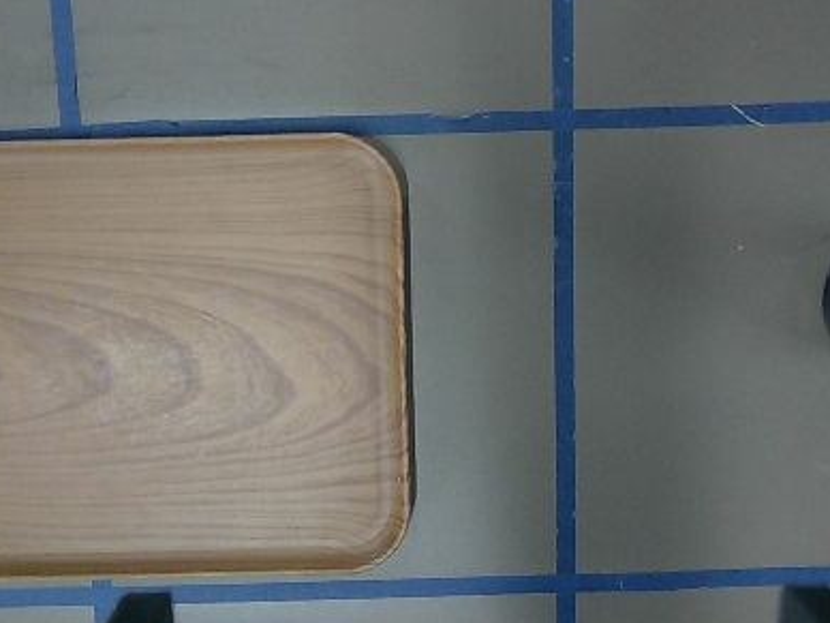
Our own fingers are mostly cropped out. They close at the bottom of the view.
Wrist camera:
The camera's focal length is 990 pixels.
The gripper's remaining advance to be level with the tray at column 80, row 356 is 342 mm.
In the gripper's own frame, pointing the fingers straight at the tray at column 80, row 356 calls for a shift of 174 mm left and 31 mm down.
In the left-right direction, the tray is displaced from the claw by 174 mm left.
